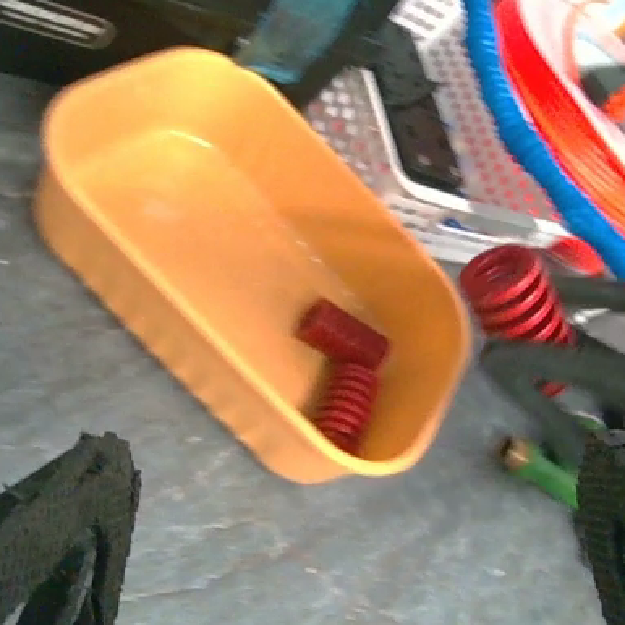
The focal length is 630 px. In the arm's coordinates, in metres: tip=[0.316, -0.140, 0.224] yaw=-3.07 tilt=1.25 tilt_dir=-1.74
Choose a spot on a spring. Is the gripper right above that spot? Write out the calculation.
Spring: pixel (514, 295)
Where the gripper would land: below the image
Offset right in the image ≈ 0.082 m
Offset up in the image ≈ 0.098 m
Image right, in the arm's axes = (cos(yaw), sin(yaw)) = (cos(-3.07), sin(-3.07)) = (-0.997, -0.072)
Image up, in the arm's axes = (-sin(yaw), cos(yaw)) = (0.072, -0.997)
Move = offset right · image right + offset up · image up = 0.082 · (-0.997, -0.072) + 0.098 · (0.072, -0.997) = (-0.075, -0.104) m
Target = tip + move = (0.316, -0.140) + (-0.075, -0.104) = (0.241, -0.244) m
Distance to move = √((-0.075)² + (-0.104)²) = 0.128 m
Lined up (within 0.02 m)? 0.128 ≥ 0.02, so no
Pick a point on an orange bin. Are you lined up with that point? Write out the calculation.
Orange bin: pixel (110, 153)
Where the gripper would land: below the image
Offset right in the image ≈ -0.047 m
Offset up in the image ≈ 0.253 m
Image right, in the arm's axes = (cos(yaw), sin(yaw)) = (cos(-3.07), sin(-3.07)) = (-0.997, -0.072)
Image up, in the arm's axes = (-sin(yaw), cos(yaw)) = (0.072, -0.997)
Move = offset right · image right + offset up · image up = -0.047 · (-0.997, -0.072) + 0.253 · (0.072, -0.997) = (0.065, -0.249) m
Target = tip + move = (0.316, -0.140) + (0.065, -0.249) = (0.381, -0.389) m
Distance to move = √(0.065² + (-0.249)²) = 0.257 m
Lined up (within 0.02 m)? 0.257 ≥ 0.02, so no
